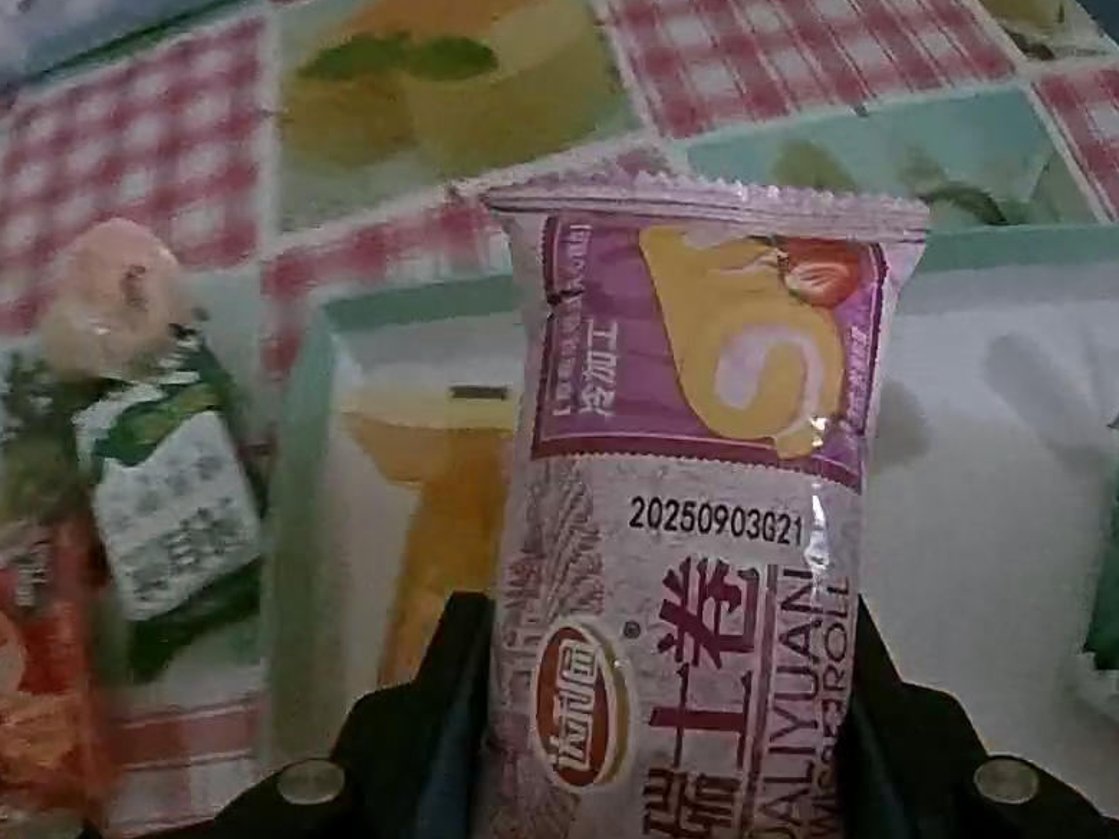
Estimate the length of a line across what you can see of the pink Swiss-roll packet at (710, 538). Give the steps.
Real span ≈ 4.2 cm
Edge pixels: (502, 533), (860, 543)
Span in pixels = √((860 - 502)² + (543 - 533)²) = 358 px
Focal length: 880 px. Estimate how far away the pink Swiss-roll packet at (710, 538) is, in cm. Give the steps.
Distance = focal length · real span / span in pixels = 880 · 4.2 / 358 = 10.3 cm
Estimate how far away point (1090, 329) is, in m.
0.21
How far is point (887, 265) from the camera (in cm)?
11.6
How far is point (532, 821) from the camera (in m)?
0.09
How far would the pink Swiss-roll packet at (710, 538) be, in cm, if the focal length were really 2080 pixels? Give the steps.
Distance = focal length · real span / span in pixels = 2080 · 4.2 / 358 = 24.4 cm
